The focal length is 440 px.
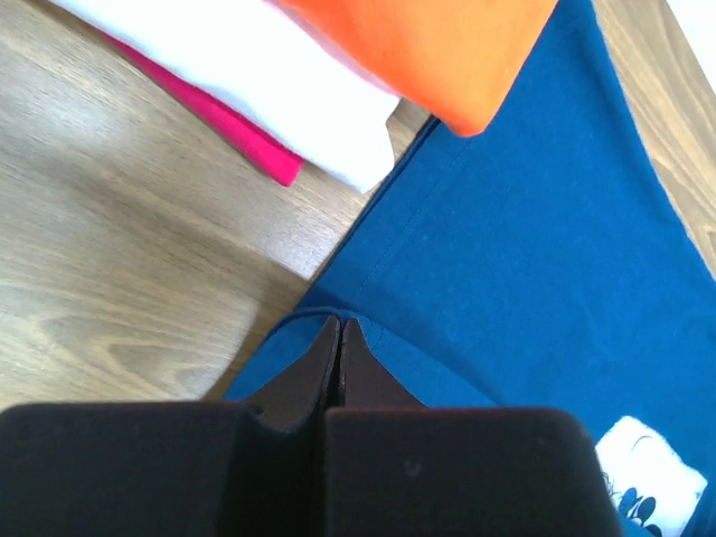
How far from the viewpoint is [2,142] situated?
0.140 metres

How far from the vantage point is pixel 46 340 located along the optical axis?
15.8cm

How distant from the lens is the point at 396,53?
0.137 metres

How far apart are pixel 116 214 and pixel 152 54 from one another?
6.1cm

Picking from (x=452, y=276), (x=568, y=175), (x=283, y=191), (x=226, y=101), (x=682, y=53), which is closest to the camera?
(x=226, y=101)

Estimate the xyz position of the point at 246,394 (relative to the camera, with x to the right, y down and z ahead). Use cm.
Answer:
(-5.1, 5.3, 19.3)

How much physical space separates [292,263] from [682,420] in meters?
0.376

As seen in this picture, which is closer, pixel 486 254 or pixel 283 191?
pixel 283 191

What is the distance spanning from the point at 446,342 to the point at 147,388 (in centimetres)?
14.6

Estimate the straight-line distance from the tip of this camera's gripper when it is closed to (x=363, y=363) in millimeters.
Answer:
47

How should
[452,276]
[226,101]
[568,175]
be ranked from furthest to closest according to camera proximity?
[568,175]
[452,276]
[226,101]

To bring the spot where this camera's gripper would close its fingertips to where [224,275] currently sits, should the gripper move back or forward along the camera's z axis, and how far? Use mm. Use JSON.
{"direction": "forward", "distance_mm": 31}

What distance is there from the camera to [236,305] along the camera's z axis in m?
0.185

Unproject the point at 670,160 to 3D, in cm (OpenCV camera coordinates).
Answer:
(20.9, -7.6, 29.2)

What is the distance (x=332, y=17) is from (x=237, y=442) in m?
0.125

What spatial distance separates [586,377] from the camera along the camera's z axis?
30.0cm

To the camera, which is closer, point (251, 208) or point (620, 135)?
point (251, 208)

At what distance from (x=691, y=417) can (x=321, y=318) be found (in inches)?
14.44

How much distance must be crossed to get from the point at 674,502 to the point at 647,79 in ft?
1.202

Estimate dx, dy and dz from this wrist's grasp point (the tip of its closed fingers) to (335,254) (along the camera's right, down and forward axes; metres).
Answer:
(-0.005, -0.028, 0.051)

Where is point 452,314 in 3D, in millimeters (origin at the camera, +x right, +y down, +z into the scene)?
(49, 22, 234)

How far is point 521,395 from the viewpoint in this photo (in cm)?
27.3

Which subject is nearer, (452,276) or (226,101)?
(226,101)

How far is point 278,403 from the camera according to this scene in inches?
3.09

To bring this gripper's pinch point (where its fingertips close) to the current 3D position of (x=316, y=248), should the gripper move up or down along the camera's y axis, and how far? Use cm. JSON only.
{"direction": "up", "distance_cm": 3.0}

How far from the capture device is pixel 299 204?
0.188m

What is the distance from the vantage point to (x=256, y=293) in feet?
0.618
